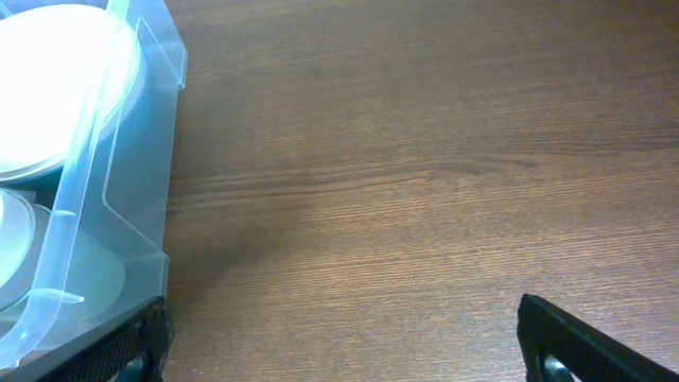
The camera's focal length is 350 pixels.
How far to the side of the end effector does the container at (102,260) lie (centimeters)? The lateral move that lines the hand up with the container at (102,260) is 16.6 centimeters to the left.
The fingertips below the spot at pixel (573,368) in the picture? No.
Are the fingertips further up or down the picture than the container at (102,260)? In the picture, the fingertips appear further down.
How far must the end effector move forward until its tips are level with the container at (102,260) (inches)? The approach depth from the fingertips to the container at (102,260) is about 4.9 inches.
